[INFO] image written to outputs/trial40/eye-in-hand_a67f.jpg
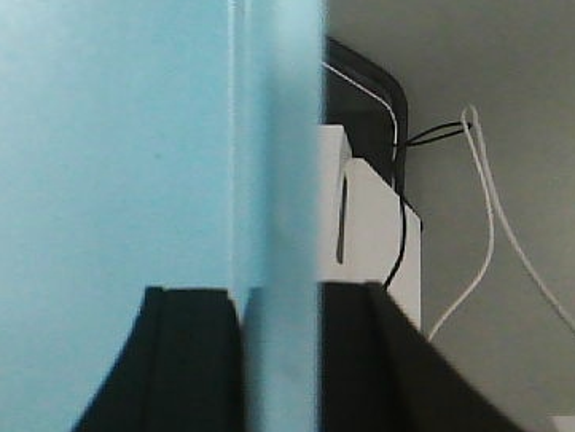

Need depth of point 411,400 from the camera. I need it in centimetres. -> It's 8.5 cm away.
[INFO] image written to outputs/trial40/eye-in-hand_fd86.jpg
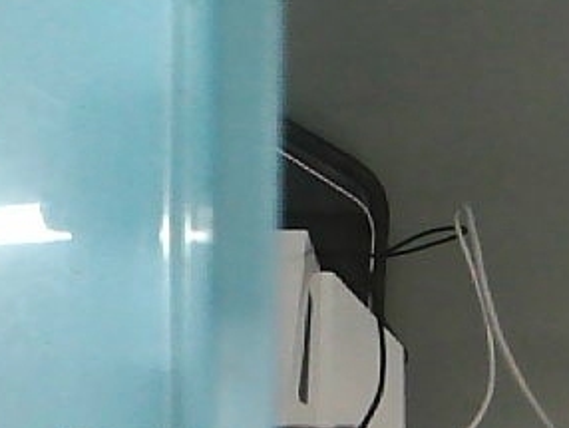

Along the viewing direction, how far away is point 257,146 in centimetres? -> Point 257,146 sits about 8.5 cm away.
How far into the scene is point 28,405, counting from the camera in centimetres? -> About 17.5 cm from the camera.
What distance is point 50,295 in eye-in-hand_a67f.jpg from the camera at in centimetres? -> Depth: 18.1 cm.
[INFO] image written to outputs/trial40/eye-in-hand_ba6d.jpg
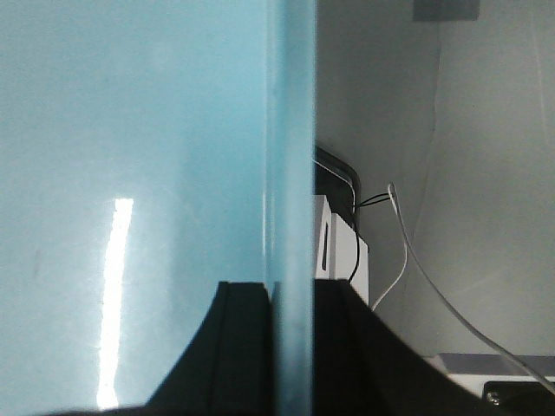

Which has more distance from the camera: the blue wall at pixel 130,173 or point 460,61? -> That would be point 460,61.
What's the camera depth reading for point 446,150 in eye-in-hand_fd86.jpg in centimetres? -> Approximately 102.1 cm.
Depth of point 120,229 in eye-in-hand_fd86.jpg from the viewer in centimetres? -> I'd say 17.7 cm.
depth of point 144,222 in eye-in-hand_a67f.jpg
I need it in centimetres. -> About 18.1 cm from the camera.
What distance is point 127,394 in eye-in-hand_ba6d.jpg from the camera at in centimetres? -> 17.1 cm, roughly.
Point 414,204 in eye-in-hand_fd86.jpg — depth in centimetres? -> About 102.0 cm.
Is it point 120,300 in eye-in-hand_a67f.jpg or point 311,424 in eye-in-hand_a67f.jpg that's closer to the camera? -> That's point 311,424 in eye-in-hand_a67f.jpg.
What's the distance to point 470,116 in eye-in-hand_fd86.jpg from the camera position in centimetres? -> 102.0 cm, roughly.
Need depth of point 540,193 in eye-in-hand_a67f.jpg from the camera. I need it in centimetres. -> Maybe 102.4 cm.
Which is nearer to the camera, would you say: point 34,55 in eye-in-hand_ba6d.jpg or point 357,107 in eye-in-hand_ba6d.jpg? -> Point 34,55 in eye-in-hand_ba6d.jpg is closest.
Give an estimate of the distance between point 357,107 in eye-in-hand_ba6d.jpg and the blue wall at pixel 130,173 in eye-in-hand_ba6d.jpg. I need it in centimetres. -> About 92.1 cm.
